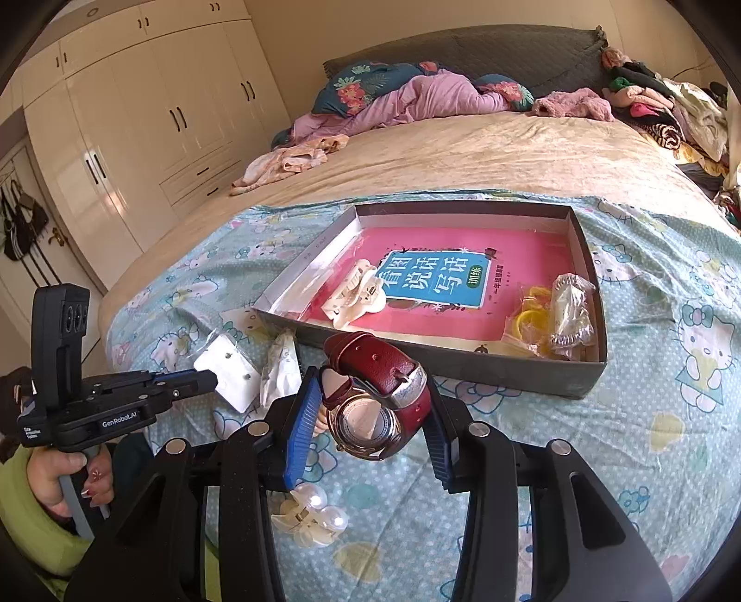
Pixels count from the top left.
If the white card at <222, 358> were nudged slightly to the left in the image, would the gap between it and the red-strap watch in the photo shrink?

No.

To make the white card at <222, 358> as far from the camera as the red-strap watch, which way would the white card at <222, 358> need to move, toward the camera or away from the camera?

Toward the camera.

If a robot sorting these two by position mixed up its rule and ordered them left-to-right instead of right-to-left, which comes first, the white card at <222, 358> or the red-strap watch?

The white card.

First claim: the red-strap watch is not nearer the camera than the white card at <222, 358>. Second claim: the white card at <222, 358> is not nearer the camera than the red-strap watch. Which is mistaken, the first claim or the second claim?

The first claim.

